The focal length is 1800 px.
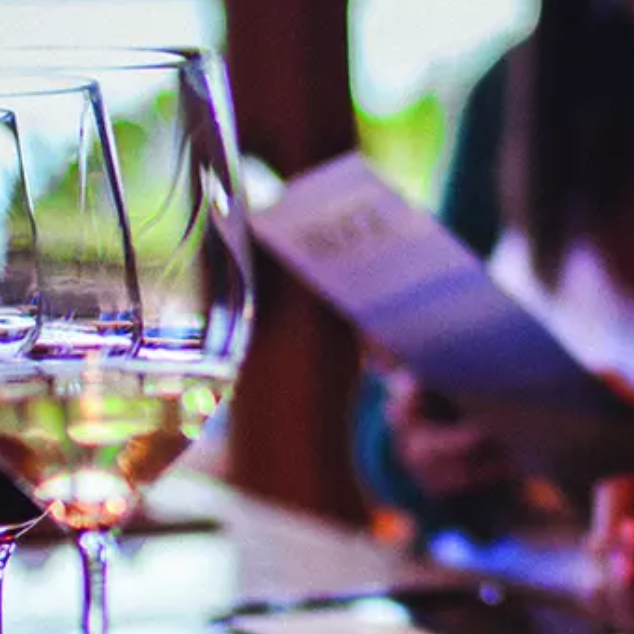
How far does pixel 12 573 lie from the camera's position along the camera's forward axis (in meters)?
1.27

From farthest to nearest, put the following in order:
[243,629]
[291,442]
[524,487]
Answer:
[291,442] > [524,487] > [243,629]

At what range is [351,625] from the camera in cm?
100

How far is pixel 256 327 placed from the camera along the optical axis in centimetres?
310

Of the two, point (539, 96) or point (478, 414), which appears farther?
point (539, 96)

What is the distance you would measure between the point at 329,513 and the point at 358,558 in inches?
72.5

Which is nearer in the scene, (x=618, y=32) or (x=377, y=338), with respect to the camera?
(x=377, y=338)

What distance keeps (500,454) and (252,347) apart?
1.47 m

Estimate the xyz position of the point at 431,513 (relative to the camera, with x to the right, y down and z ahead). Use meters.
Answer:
(0.13, 0.22, 1.98)

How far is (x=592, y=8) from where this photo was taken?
2195 mm

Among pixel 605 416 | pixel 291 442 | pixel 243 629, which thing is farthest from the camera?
pixel 291 442

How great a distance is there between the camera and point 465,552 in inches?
75.5

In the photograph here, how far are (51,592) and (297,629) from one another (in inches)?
10.1

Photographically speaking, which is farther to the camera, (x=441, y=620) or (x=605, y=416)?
(x=605, y=416)

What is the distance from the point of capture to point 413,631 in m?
0.99

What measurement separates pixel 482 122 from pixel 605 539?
116 cm

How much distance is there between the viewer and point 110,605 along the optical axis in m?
1.16

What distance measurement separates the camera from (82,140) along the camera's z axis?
0.60m

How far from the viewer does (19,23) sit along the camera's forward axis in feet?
9.92

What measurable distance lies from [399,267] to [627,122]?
110 centimetres

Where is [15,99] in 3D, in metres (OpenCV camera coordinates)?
(-0.10, -0.07, 0.59)

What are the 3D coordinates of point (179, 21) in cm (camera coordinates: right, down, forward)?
(-23, -51, 313)

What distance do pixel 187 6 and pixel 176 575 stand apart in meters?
2.01
